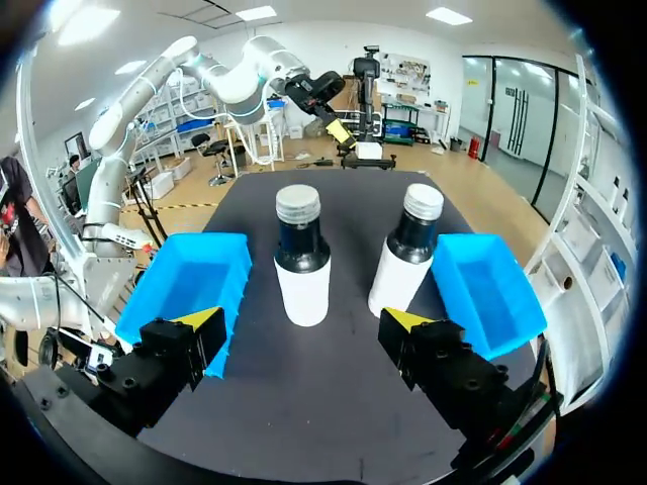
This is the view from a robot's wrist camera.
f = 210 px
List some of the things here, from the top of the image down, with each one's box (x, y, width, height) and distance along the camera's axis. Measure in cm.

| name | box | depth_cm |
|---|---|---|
| white storage bin | [184, 98, 14, 14] | 309.2 |
| white storage bin | [288, 126, 15, 13] | 370.1 |
| black office chair | [191, 133, 42, 54] | 220.6 |
| red fire extinguisher | [468, 136, 12, 24] | 304.2 |
| white storage bin | [167, 157, 25, 24] | 257.1 |
| white storage bin | [145, 172, 29, 28] | 220.7 |
| black and white bottle | [368, 184, 76, 133] | 21.4 |
| black and white bottle | [275, 185, 56, 141] | 20.8 |
| blue plastic bin | [116, 232, 136, 146] | 36.1 |

